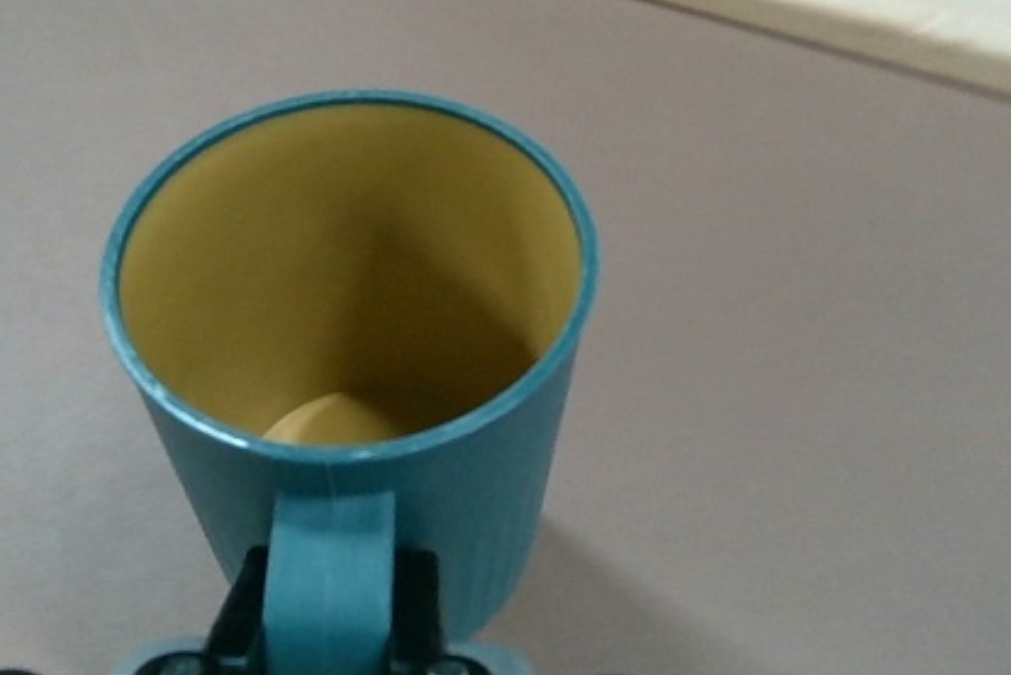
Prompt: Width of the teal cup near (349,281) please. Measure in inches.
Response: About 2.9 inches.

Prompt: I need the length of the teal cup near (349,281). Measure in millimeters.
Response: About 111 millimeters.

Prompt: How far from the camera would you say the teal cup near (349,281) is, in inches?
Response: About 8.3 inches.

